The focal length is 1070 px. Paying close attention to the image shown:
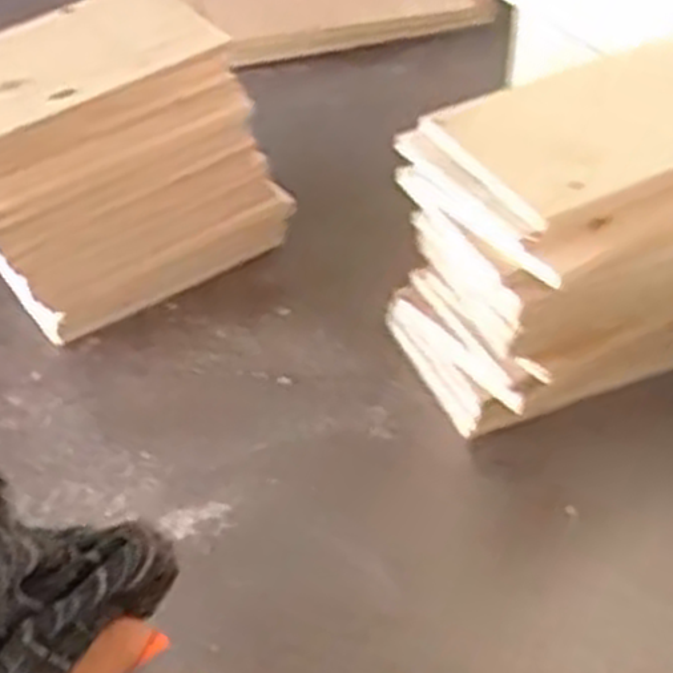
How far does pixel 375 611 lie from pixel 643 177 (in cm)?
27.6

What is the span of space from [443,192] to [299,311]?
0.206 metres

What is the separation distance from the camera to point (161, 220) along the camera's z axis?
2.452 feet

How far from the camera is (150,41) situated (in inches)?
27.55

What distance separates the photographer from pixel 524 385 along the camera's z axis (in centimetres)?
62.5

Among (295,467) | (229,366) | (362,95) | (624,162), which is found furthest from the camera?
(362,95)

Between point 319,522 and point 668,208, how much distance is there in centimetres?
26.6

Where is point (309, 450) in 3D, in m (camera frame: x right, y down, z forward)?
(-0.017, 0.071, 0.668)

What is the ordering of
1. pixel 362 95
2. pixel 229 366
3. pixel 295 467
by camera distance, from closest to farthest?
pixel 295 467
pixel 229 366
pixel 362 95

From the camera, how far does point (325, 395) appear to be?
701 mm

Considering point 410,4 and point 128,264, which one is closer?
point 128,264

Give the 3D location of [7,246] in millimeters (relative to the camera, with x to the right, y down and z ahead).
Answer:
(-197, -53, 658)

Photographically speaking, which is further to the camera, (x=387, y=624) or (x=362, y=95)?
(x=362, y=95)

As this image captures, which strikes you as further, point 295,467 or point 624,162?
point 295,467

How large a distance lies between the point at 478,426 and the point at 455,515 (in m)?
0.064

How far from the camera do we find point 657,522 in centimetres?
62.5

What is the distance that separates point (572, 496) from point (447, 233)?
6.99 inches

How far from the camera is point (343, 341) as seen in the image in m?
0.746

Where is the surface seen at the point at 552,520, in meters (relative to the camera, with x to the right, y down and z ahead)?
(0.129, 0.110, 0.626)

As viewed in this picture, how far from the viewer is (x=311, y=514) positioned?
632mm

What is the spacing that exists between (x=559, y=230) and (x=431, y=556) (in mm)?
199

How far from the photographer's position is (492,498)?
637mm

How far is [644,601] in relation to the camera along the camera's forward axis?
586mm
